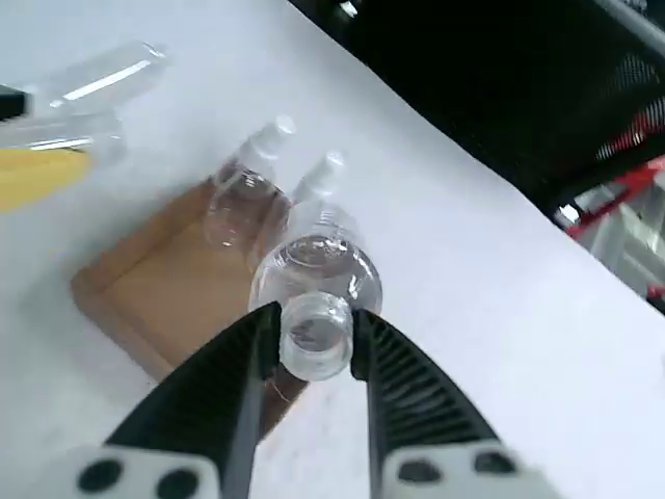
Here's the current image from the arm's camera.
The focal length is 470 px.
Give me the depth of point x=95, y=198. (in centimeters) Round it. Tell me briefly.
Maybe 37 centimeters.

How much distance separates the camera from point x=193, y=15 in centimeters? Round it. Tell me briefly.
Point x=193, y=15 sits about 48 centimeters away.

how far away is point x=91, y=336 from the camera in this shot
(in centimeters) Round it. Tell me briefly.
Looks like 32 centimeters.

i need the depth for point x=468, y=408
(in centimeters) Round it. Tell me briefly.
Point x=468, y=408 sits about 9 centimeters away.

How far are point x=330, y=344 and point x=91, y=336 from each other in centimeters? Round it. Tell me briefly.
That's roughly 26 centimeters.

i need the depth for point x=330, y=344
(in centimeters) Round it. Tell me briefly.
Close to 13 centimeters.

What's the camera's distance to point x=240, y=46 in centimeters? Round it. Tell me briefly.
Point x=240, y=46 sits about 48 centimeters away.

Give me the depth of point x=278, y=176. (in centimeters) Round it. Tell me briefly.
About 43 centimeters.

